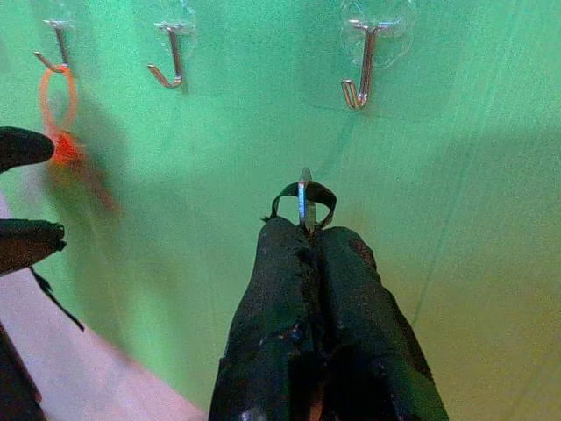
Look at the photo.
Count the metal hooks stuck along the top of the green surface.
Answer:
There are three metal hooks.
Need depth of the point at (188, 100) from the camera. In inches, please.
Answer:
I'd estimate 6.0 inches.
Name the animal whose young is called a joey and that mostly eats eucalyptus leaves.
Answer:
The koala
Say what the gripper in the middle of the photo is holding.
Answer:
It is holding a small shiny metal piece with a black loop around it.
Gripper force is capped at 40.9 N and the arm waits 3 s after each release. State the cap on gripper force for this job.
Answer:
The gripper force is capped at 40.9 N.
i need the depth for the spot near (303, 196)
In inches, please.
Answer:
Roughly 4.3 inches from the viewpoint.
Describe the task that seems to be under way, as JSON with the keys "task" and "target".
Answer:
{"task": "hanging a small looped item on a hook", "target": "a metal hook on the green surface"}
